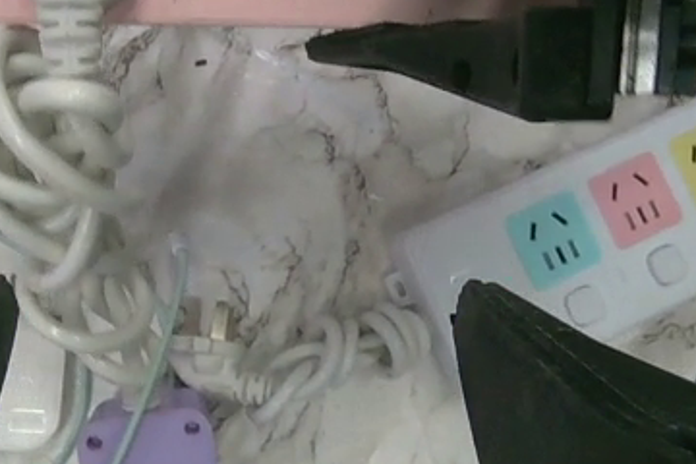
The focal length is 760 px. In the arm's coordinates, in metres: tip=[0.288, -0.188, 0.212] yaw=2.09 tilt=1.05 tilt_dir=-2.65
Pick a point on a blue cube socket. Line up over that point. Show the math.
Blue cube socket: at (555, 242)
Where the gripper would land: (234, 324)
Error right in the picture ≈ 0.138 m
Error up in the picture ≈ 0.033 m
Picture right, in the arm's axes = (cos(yaw), sin(yaw)) = (cos(2.09), sin(2.09)) = (-0.496, 0.868)
Picture up, in the arm's axes = (-sin(yaw), cos(yaw)) = (-0.868, -0.496)
Move = error right · picture right + error up · picture up = 0.138 · (-0.496, 0.868) + 0.033 · (-0.868, -0.496) = (-0.097, 0.103) m
New position = tip + move = (0.288, -0.188) + (-0.097, 0.103) = (0.191, -0.085) m
Length of the move = √((-0.097)² + 0.103²) = 0.141 m
Lined up before moving (within 0.02 m)? 0.141 ≥ 0.02, so no
